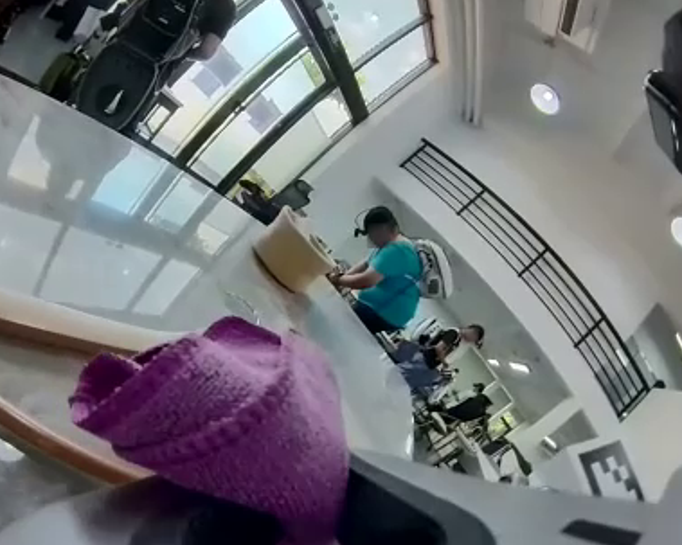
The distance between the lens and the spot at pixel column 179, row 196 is 0.38m.
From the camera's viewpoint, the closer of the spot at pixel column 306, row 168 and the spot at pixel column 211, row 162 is the spot at pixel column 211, row 162.
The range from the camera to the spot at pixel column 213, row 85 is 2.62m.
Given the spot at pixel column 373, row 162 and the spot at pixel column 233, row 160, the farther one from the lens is the spot at pixel column 373, row 162.
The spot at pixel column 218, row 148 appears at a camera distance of 3.23m.
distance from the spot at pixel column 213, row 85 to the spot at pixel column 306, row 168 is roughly 2.05m
